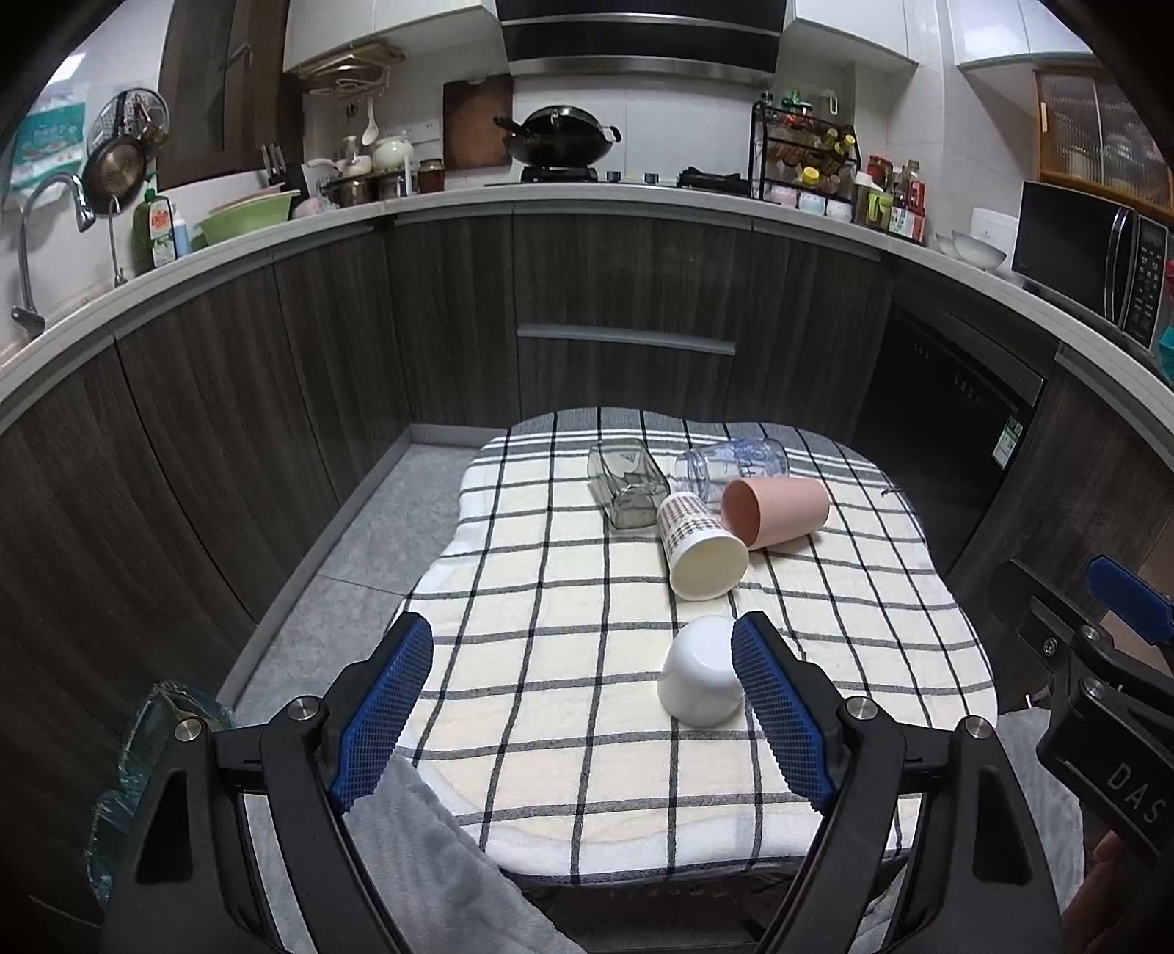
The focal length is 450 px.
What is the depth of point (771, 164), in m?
1.132
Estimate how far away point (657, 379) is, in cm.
119.9
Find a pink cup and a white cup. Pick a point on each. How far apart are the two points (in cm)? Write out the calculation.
Pink cup: pixel (764, 511), depth ≈ 40.1 cm
White cup: pixel (706, 558), depth ≈ 36.9 cm
Difference across the image ≈ 7.6 cm
Depth difference = 40.1 − 36.9 = 3.2 cm
Distance = √(difference across the image² + depth difference²) = √(7.6² + 3.2²) = 8.2 cm
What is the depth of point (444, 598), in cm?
38.8
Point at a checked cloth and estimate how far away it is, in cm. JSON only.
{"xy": [540, 730], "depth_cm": 29.5}
